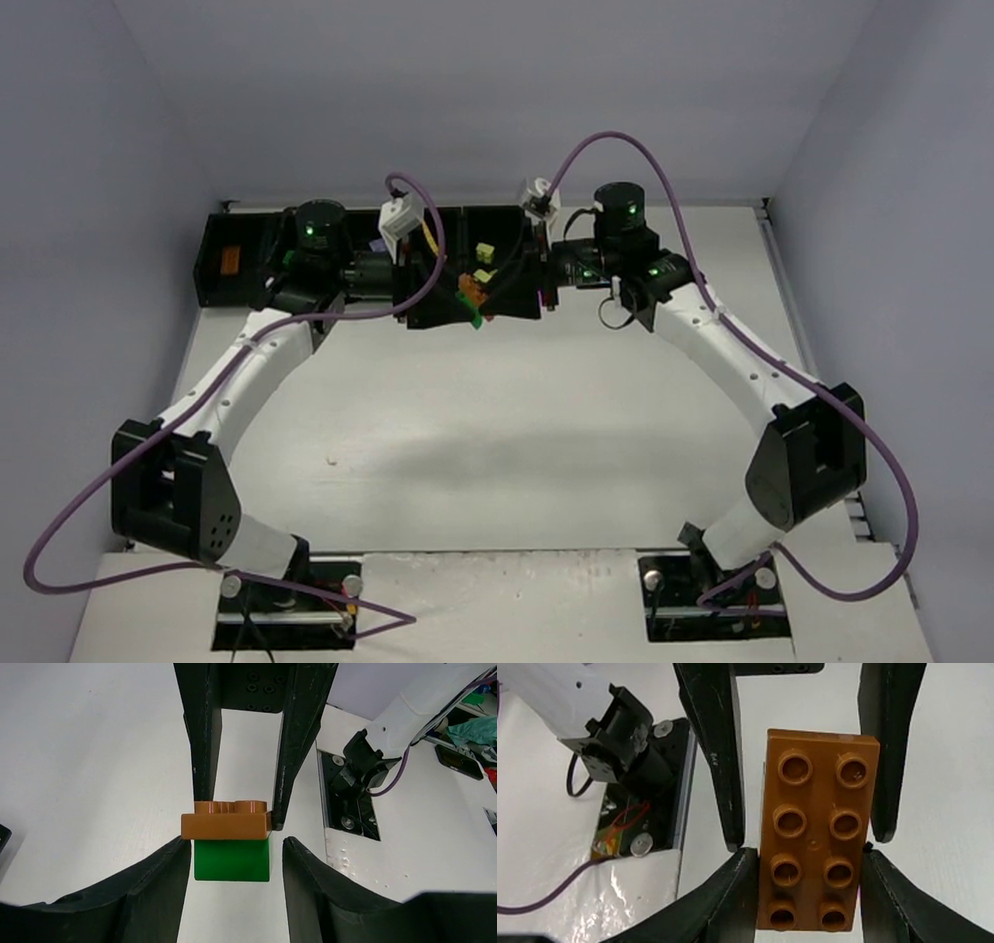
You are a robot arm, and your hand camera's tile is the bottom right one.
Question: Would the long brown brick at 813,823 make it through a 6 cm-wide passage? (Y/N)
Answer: Y.

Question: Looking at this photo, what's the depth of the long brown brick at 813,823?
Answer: ~5.4 in.

